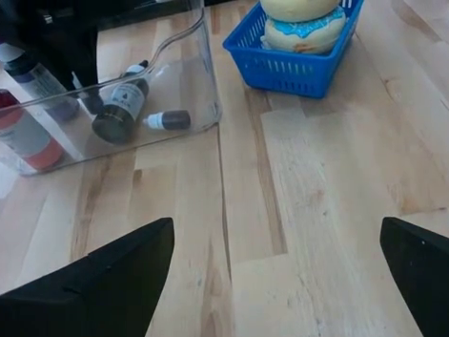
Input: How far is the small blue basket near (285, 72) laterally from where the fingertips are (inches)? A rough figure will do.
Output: right by 1in
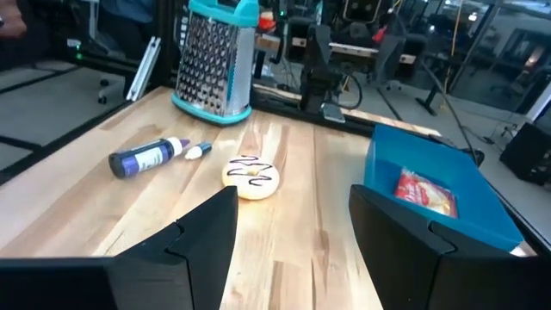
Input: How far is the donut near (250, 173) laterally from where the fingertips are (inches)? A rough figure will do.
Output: left by 2in
